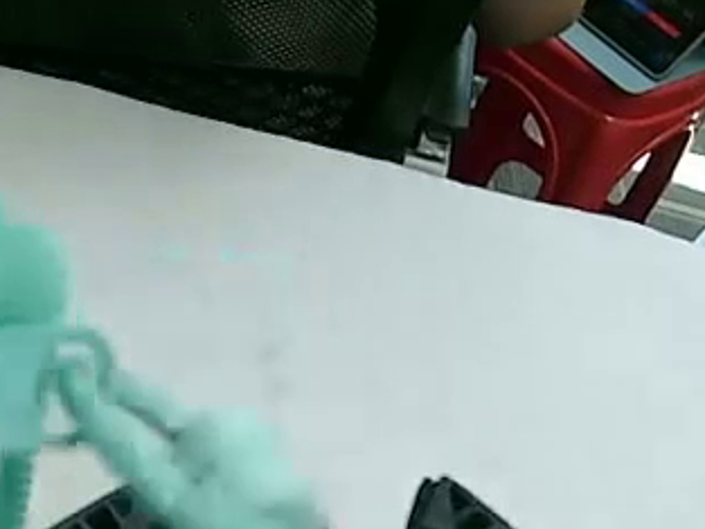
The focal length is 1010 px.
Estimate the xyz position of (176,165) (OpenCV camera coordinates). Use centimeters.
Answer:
(-6.9, -3.9, 40.0)

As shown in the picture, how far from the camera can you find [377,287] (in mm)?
386

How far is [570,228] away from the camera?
445mm

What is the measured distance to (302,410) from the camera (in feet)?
1.096

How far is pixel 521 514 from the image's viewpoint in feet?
1.091

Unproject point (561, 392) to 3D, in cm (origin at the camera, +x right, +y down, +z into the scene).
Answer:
(7.6, 4.7, 37.7)

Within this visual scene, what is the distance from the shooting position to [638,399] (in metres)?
0.386

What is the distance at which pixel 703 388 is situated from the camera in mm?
401

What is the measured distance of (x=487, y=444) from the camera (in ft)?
1.143

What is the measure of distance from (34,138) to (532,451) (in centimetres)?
21.8

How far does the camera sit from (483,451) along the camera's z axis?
34.6cm

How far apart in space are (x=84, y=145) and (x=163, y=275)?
71 mm

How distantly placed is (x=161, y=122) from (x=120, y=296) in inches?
3.85

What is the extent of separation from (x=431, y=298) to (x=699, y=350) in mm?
111

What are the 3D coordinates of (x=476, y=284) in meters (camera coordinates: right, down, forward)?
(0.048, 0.008, 0.403)

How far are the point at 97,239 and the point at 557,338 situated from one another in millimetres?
176

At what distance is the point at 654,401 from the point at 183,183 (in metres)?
0.195

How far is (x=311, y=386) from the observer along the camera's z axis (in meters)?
0.343
